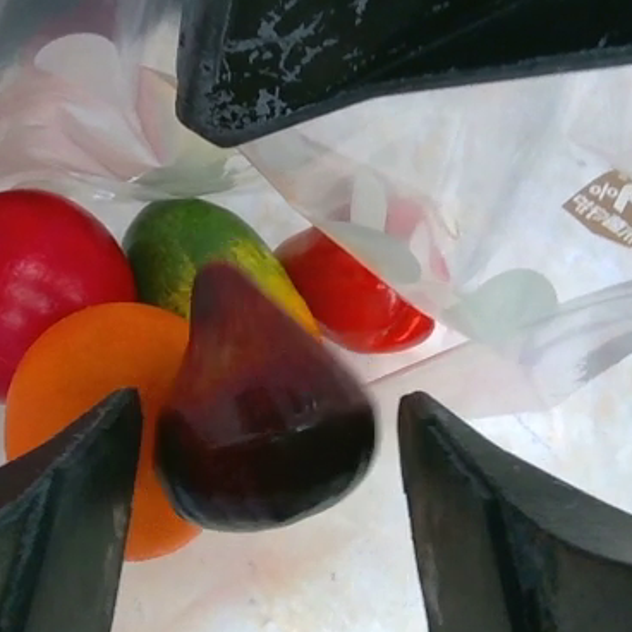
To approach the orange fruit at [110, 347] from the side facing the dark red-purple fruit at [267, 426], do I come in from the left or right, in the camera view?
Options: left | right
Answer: right
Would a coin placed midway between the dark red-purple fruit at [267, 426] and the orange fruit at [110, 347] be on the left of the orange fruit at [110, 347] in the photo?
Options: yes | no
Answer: no
